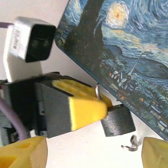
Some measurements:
### How wide should I open the fingers to get around the padlock located at <117, 120>, in centimeters?
3.1 cm

